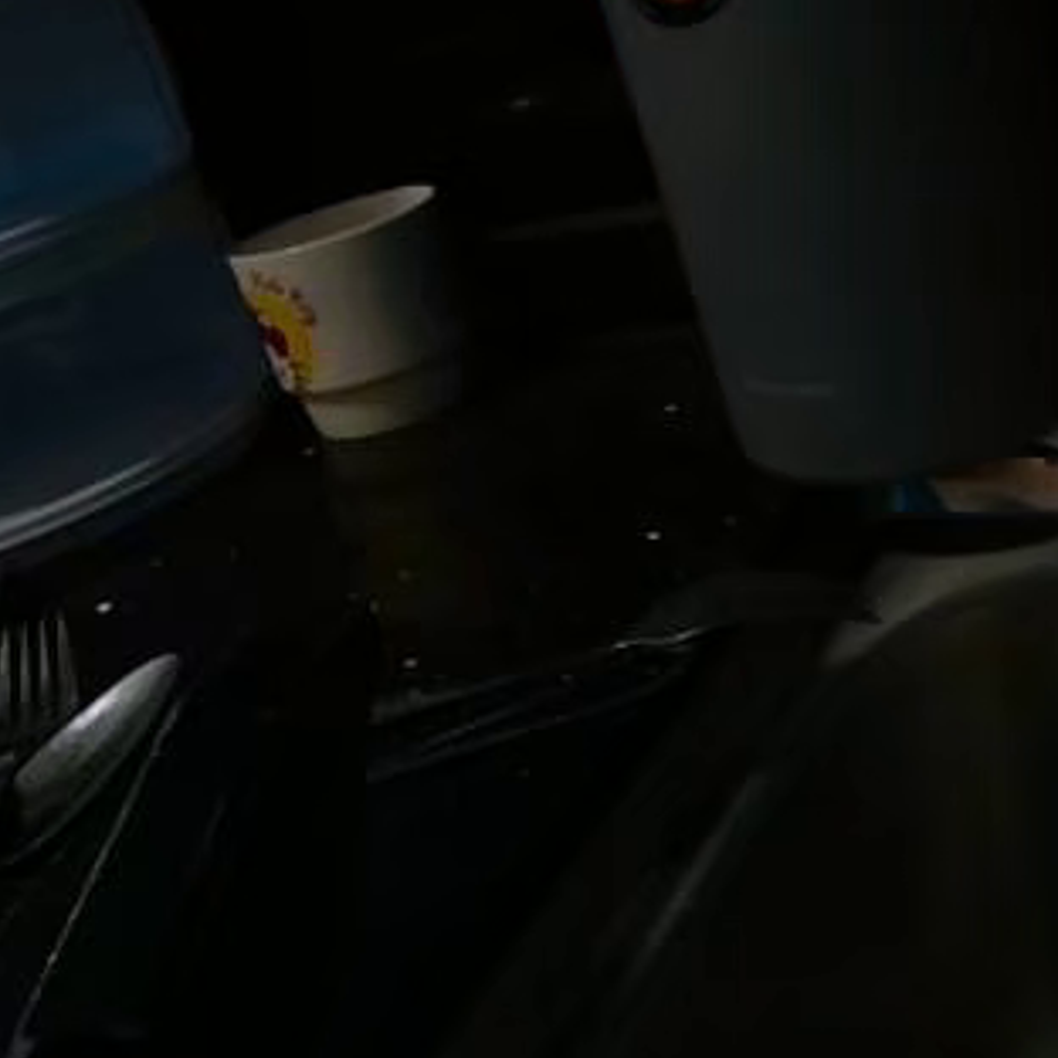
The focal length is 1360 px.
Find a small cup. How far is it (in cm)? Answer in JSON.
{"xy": [347, 286], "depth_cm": 50.2}
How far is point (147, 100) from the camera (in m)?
0.559
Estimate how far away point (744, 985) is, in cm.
29.4
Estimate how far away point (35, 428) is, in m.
0.526
